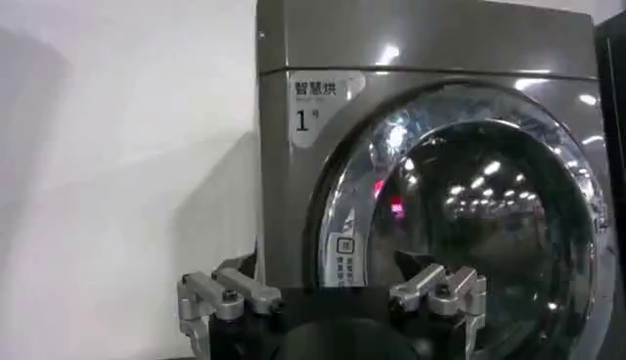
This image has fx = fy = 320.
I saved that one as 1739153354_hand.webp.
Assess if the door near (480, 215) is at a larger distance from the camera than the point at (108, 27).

No

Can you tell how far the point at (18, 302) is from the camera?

1124 millimeters

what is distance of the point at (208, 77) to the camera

1364 millimeters

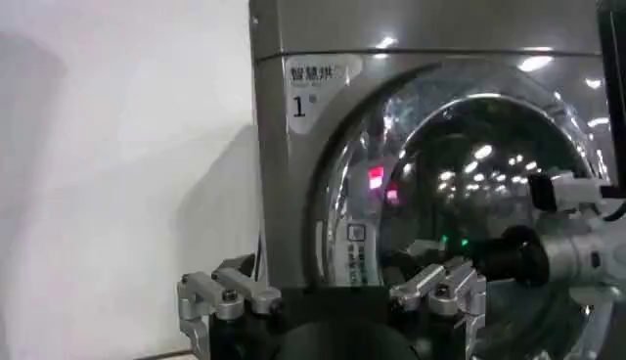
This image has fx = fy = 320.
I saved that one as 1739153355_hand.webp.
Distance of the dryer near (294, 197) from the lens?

505 millimeters

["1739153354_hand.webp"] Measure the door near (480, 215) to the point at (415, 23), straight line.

363 millimeters

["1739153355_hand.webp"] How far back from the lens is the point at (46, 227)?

1173 millimeters

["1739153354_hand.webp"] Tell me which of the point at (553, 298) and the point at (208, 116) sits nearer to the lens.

The point at (553, 298)

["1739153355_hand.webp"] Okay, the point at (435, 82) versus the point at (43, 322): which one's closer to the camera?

The point at (435, 82)

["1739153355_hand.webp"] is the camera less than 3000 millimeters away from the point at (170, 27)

Yes

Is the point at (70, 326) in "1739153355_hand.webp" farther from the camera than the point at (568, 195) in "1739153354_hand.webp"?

Yes

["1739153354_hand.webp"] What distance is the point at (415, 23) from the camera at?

567 millimeters

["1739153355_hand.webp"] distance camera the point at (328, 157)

511 millimeters

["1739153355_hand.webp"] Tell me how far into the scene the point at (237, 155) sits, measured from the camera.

1336 millimeters

